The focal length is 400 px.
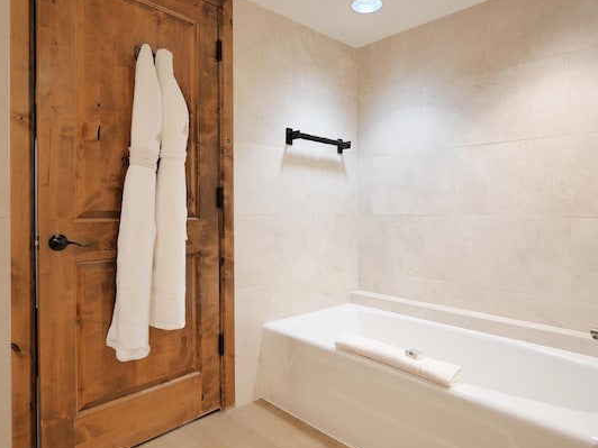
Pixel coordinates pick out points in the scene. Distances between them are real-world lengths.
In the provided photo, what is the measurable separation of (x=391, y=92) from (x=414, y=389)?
6.23 feet

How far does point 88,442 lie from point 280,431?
854 millimetres

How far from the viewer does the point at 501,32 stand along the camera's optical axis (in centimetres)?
213

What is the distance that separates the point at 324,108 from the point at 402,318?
145 centimetres

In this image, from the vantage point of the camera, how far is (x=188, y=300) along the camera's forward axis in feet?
6.73

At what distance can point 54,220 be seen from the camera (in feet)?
5.33

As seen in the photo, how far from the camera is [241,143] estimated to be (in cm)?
222

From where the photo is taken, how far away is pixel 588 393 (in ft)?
5.48

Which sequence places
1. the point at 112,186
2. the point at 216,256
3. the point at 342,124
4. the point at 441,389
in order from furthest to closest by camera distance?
the point at 342,124 > the point at 216,256 > the point at 112,186 > the point at 441,389

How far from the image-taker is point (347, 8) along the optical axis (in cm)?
231

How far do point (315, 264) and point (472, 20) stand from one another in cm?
173

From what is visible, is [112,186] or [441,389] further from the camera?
[112,186]

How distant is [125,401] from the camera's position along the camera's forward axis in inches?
72.8

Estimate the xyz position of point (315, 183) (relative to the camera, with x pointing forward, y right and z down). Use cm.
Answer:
(261, 11, -27)

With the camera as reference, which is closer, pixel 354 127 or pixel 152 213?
pixel 152 213

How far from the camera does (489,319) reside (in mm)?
2133

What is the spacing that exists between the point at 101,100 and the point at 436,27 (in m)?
1.96

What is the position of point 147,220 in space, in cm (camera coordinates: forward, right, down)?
(172, -65, -1)

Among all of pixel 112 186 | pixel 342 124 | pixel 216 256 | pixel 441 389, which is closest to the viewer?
pixel 441 389

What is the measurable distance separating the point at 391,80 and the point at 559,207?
4.35 feet

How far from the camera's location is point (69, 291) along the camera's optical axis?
1.67m

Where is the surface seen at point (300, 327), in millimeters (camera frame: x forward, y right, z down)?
(2304, 11, 598)
